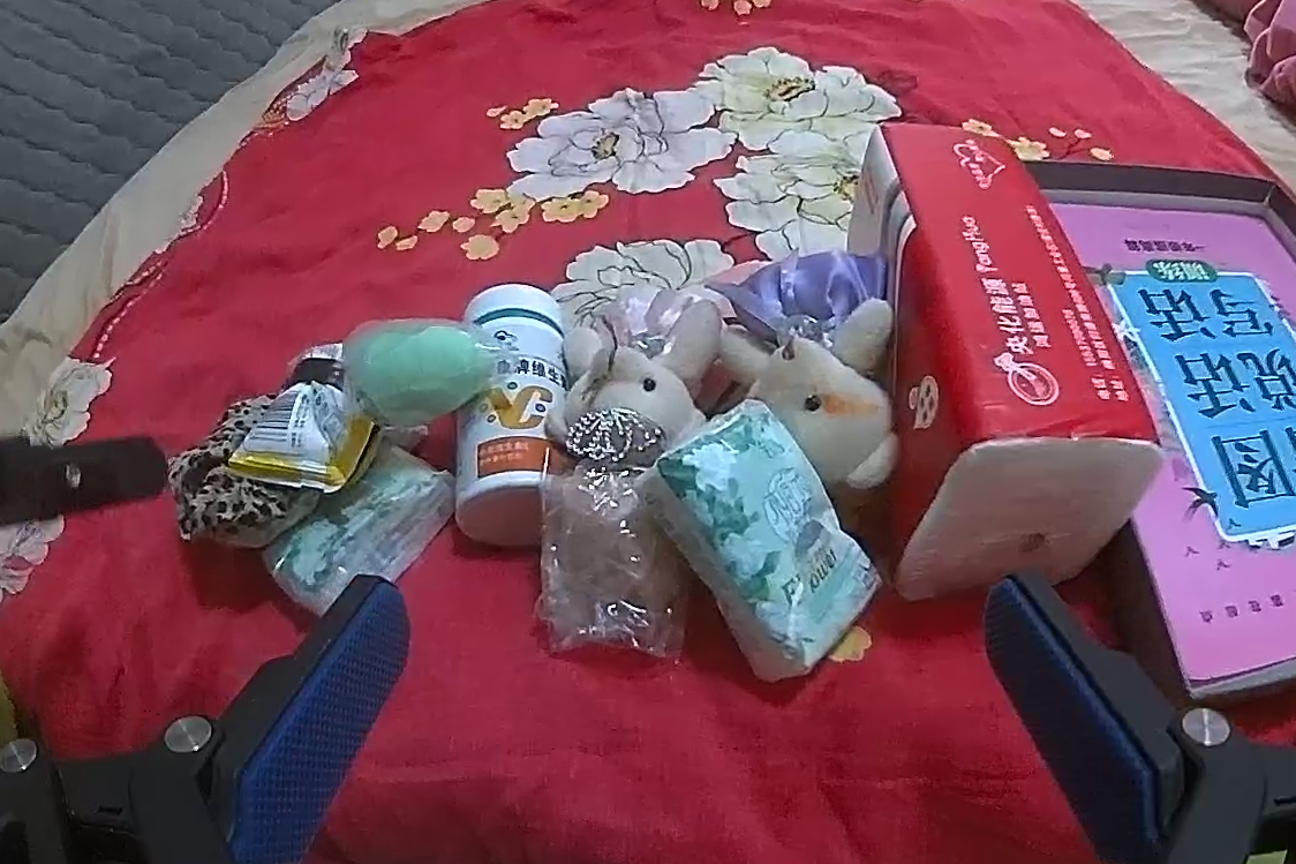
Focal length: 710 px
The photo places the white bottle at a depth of 24.8cm.
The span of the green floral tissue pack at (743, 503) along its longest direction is 7.4cm.
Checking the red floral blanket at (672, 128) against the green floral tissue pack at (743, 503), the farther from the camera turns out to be the red floral blanket.
